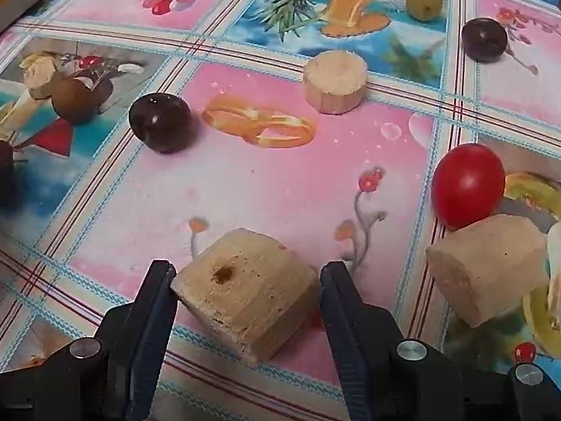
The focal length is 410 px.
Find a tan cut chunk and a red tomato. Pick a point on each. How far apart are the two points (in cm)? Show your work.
Tan cut chunk: at (246, 297), depth ≈ 10.1 cm
Red tomato: at (469, 185), depth ≈ 12.9 cm
Gap in the image plane ≈ 8.4 cm
Depth gap = 12.9 - 10.1 = 2.8 cm
Straight-line distance = sqrt(gap in the image plane^2 + depth gap^2) = sqrt(8.4^2 + 2.8^2) = 8.9 cm
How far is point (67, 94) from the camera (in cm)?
18.8
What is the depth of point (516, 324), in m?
0.118
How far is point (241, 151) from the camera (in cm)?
17.9
